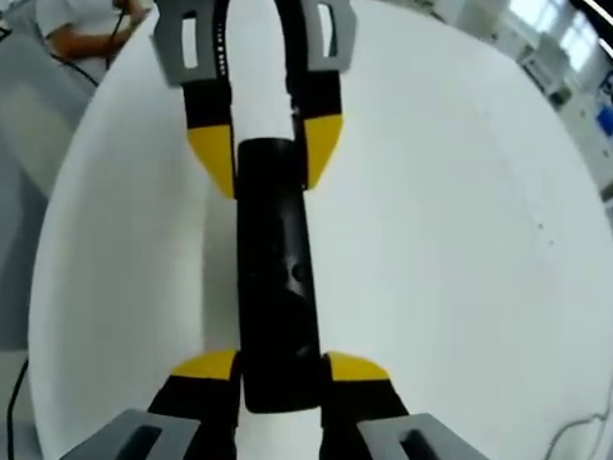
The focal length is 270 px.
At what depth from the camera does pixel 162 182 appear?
20.6cm

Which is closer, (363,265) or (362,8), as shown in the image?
(363,265)

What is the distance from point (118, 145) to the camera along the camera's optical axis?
8.30 inches

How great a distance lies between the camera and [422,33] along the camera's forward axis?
1.528ft

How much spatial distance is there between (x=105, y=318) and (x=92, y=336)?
2.0 cm

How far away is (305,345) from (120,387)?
0.149 m

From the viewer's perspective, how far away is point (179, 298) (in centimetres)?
17.4

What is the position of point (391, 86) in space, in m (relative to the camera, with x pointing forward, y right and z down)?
(0.323, 0.122, -0.195)

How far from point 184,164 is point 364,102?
0.216 metres

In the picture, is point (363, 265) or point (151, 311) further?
point (363, 265)

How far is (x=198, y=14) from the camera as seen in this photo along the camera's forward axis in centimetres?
7.8

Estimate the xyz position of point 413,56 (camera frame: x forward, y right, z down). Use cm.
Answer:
(38.7, 20.1, -30.6)

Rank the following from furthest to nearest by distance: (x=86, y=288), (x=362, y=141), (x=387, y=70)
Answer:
(x=387, y=70), (x=362, y=141), (x=86, y=288)

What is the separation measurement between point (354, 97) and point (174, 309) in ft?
0.959

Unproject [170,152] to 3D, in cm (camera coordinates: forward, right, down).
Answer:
(21.9, -12.4, -7.1)

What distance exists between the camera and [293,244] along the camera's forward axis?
12.6cm

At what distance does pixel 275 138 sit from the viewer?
0.485ft

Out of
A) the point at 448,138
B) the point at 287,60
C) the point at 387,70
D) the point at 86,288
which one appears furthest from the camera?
the point at 387,70

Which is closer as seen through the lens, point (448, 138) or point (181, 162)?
point (181, 162)

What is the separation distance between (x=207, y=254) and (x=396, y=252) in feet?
0.502

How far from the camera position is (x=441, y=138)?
29.8 cm

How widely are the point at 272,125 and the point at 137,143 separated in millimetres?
137

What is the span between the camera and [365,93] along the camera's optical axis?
0.302 meters
